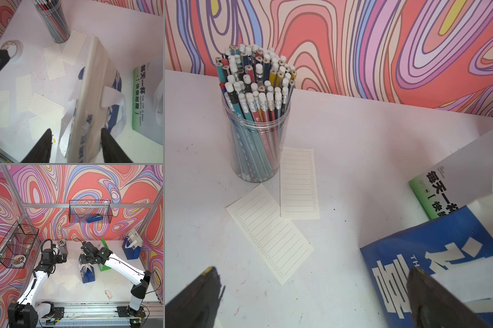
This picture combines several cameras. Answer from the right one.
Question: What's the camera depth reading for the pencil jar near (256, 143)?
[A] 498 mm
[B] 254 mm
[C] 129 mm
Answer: [B] 254 mm

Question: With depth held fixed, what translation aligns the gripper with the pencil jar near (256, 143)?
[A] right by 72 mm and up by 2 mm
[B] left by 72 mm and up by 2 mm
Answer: [B] left by 72 mm and up by 2 mm

